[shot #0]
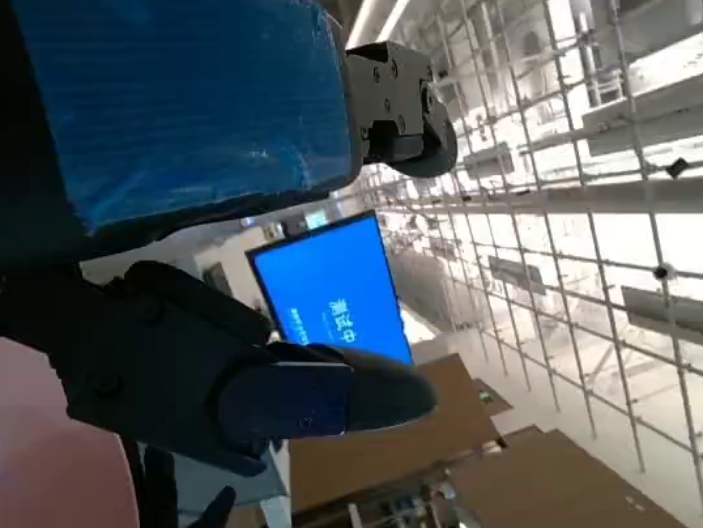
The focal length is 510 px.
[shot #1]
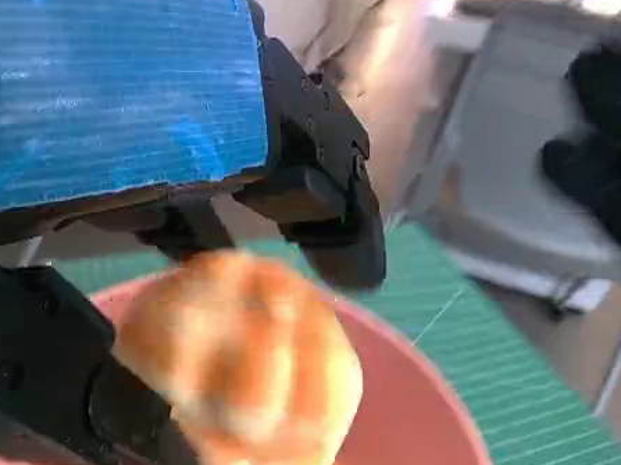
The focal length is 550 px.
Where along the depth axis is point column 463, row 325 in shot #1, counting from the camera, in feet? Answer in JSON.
{"estimate_ft": 1.4}
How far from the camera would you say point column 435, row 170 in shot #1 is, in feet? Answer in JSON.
{"estimate_ft": 3.4}
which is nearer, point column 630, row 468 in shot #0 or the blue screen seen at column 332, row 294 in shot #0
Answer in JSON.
{"estimate": "blue screen seen at column 332, row 294 in shot #0"}
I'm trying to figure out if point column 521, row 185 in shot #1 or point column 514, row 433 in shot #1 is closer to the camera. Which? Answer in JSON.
{"estimate": "point column 514, row 433 in shot #1"}
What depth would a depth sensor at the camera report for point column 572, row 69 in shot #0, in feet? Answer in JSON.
{"estimate_ft": 11.4}
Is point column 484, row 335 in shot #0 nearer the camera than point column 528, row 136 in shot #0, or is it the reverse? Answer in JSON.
{"estimate": "point column 528, row 136 in shot #0"}
